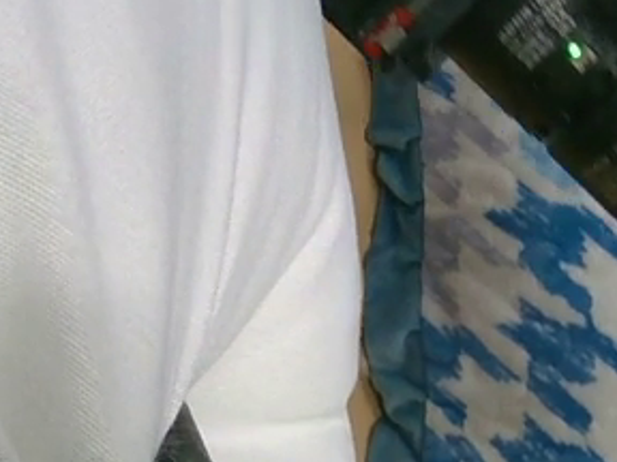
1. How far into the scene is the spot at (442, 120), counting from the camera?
58.9 centimeters
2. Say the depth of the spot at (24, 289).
9.4 centimeters
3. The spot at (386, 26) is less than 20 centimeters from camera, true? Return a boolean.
false
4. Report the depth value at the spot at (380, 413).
57.0 centimeters
